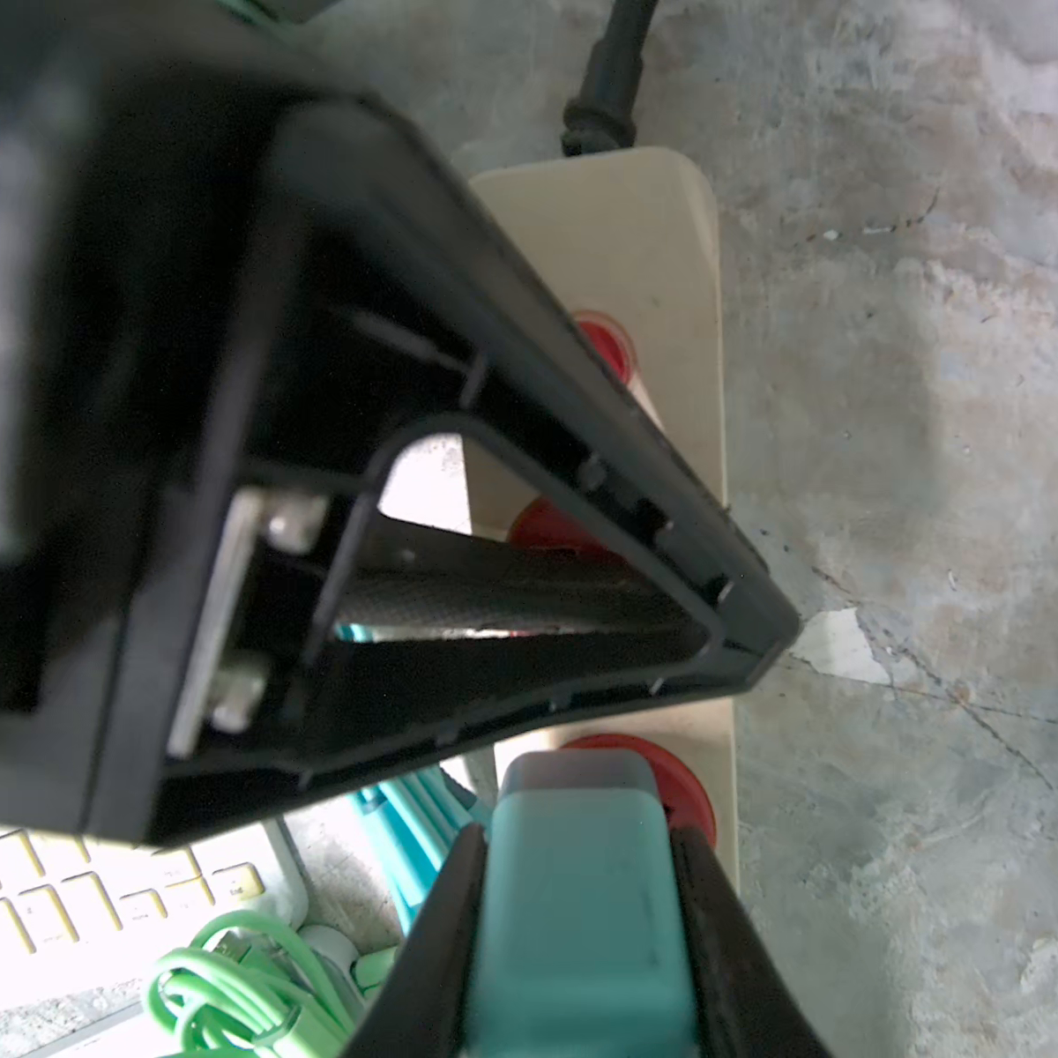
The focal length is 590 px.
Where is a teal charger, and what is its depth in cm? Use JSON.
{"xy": [579, 964], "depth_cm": 6.8}
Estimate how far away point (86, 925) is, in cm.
17.3
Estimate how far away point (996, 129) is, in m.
0.112
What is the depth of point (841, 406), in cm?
12.5
